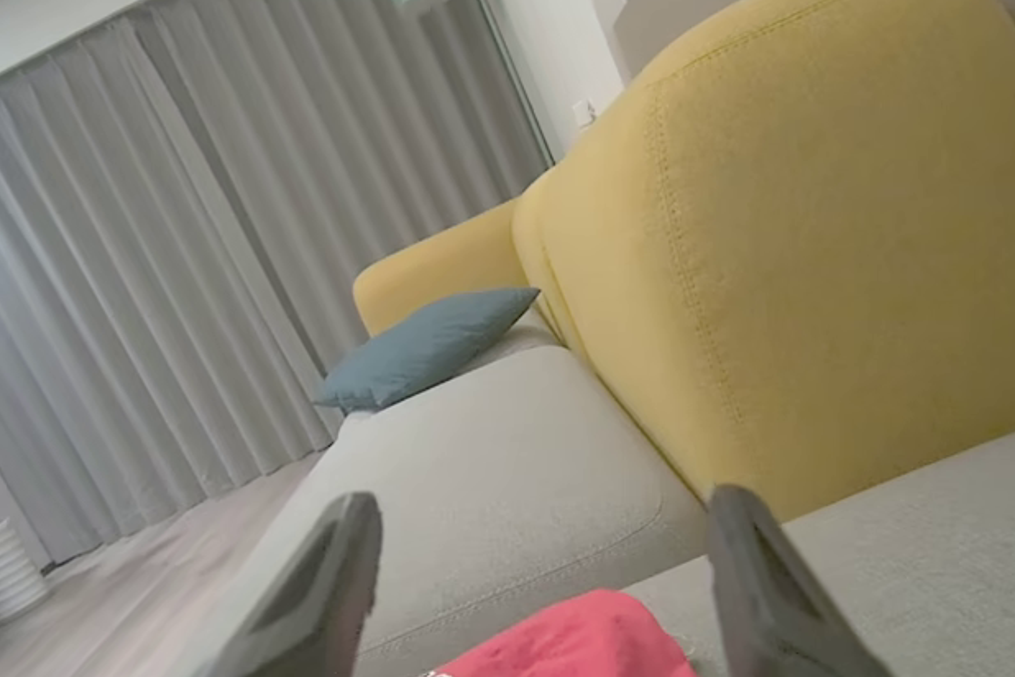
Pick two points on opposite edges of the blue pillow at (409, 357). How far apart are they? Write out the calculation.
True size ≈ 51.7 cm
Edges: (333, 405), (524, 287)
Size in pixels = √((524 − 333)² + (405 − 287)²) = 225 px
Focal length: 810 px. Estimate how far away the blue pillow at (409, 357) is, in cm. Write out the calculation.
Distance from the camera = focal length × true size / size in pixels = 810 × 51.7 / 225 = 186.1 cm
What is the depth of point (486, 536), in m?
0.730
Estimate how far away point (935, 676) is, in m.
0.306
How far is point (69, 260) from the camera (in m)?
3.649
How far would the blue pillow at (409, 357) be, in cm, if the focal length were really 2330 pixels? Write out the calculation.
Distance from the camera = focal length × true size / size in pixels = 2330 × 51.7 / 225 = 535.4 cm
